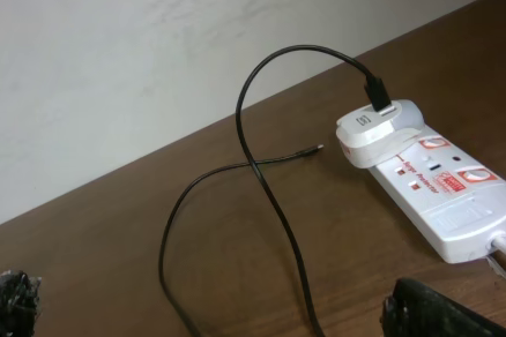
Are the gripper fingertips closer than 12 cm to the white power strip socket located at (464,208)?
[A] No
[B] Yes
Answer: A
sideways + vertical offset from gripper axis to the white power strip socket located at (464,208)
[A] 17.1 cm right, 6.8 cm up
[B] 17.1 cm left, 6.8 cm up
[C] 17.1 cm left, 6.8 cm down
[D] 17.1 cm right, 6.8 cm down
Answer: D
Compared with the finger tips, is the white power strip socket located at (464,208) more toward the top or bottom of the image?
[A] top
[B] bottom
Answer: A
